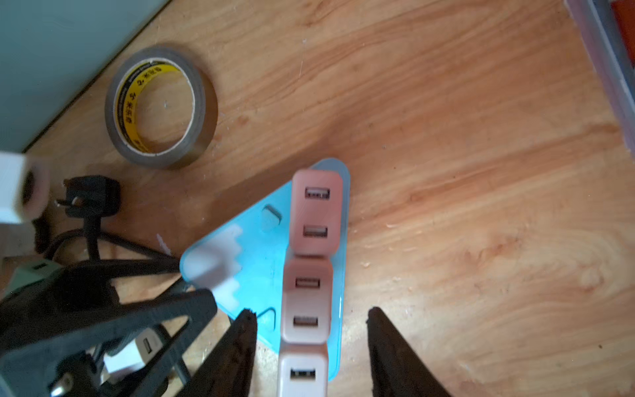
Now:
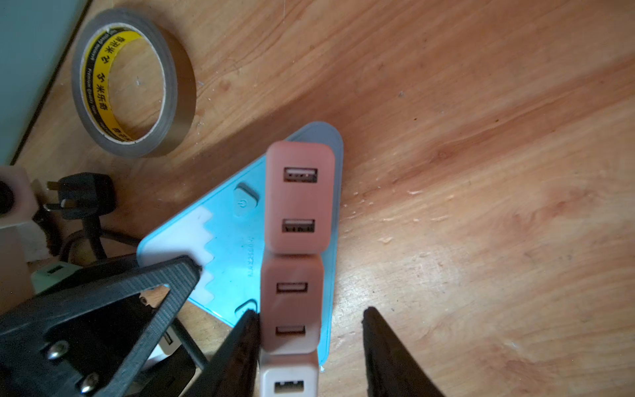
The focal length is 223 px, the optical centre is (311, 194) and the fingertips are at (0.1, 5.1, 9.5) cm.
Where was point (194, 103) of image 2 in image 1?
[214, 129]
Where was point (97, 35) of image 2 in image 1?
[140, 64]
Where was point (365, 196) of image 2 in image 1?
[351, 225]
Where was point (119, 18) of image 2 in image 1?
[163, 54]
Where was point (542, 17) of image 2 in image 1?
[484, 109]
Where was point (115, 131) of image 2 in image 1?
[135, 142]
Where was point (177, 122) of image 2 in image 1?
[197, 144]
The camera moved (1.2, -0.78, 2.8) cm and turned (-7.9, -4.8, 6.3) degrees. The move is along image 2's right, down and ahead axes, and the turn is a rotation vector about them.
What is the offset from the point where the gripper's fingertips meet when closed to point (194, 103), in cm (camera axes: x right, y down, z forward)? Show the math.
Match in image 1: (214, 129)
Lens distortion: small
Corrected for the turn = (214, 129) rotated by (7.9, 4.8, -6.3) degrees = (223, 107)
Shift in x = 223 - 194 = 29 px
Pixels from centre = 223 - 311 = -88 px
Depth = (focal length · move right - pixels from centre · move ahead) / shift = (223 · 1.2 - (-88) · 2.8) / 29 = (267.6 - (-246.4)) / 29 = 514 / 29 = 17.7 cm
Right of the camera ≈ -9.2 cm
Down from the camera ≈ -6.7 cm
From the fingertips = (right, down, depth) - fingertips = (-9.2, -6.7, 17.7) - (0.1, 5.1, 9.5) = (-9.3, -11.8, 8.2) cm
Between the fingers? no
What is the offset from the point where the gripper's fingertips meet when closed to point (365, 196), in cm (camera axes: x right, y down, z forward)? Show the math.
Match in image 1: (351, 225)
Lens distortion: small
Corrected for the turn = (351, 225) rotated by (7.9, 4.8, -6.3) degrees = (372, 189)
Shift in x = 372 - 365 = 7 px, too small to triangulate
Depth by eye ≈ 15.5 cm
Right of the camera = (x - centre x) · depth / focal length = (365 - 311) · 15.5 / 223 = 3.8 cm
Down from the camera = (y - centre y) · depth / focal length = (196 - 194) · 15.5 / 223 = 0.1 cm
From the fingertips = (right, down, depth) - fingertips = (3.8, 0.1, 15.5) - (0.1, 5.1, 9.5) = (3.7, -5.0, 6.0) cm
Between the fingers? no
